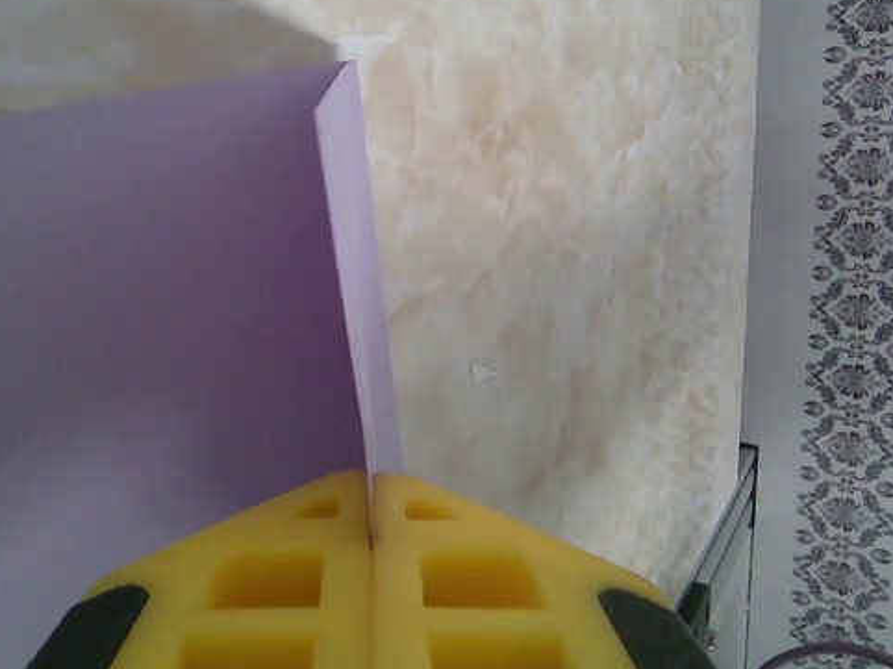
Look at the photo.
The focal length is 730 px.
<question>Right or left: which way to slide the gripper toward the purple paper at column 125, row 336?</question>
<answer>Left</answer>
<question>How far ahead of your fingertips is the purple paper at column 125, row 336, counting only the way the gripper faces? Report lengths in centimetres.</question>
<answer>Around 3 cm</answer>
